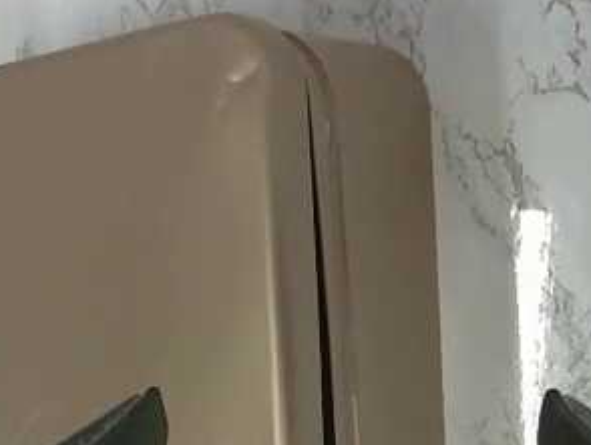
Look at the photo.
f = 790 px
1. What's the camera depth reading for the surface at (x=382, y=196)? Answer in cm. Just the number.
22.5
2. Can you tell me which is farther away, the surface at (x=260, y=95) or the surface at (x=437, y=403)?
surface at (x=437, y=403)
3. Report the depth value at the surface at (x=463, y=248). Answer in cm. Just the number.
24.4
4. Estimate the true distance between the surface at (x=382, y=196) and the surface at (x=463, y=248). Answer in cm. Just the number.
3.7
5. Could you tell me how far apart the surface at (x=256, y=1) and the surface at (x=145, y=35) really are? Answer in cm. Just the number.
7.4
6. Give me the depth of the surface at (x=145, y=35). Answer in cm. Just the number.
22.0
